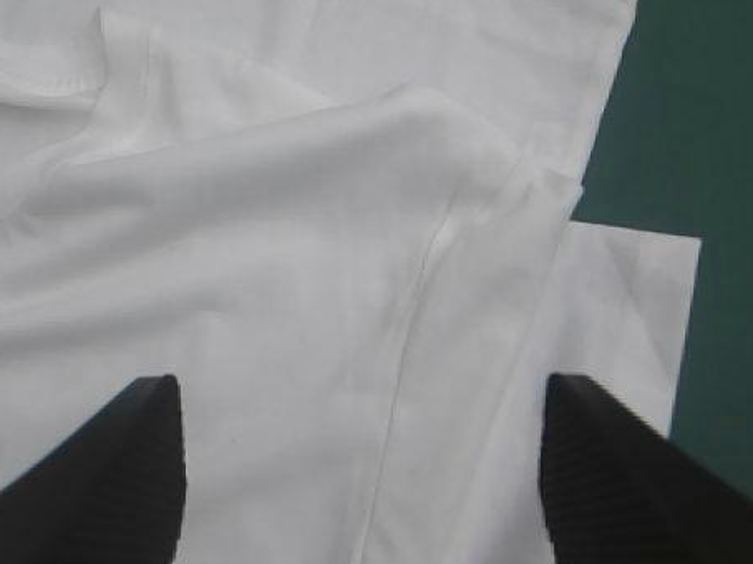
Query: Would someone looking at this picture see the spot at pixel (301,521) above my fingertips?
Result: No.
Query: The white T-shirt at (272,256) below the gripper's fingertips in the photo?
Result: No.
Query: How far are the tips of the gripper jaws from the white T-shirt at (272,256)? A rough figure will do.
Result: The separation between the fingertips and the white T-shirt at (272,256) measures 211 mm.
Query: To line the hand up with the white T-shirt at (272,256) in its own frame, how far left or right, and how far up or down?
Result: The sideways and vertical offset from the gripper's axis to the white T-shirt at (272,256) is 32 mm left and 58 mm down.
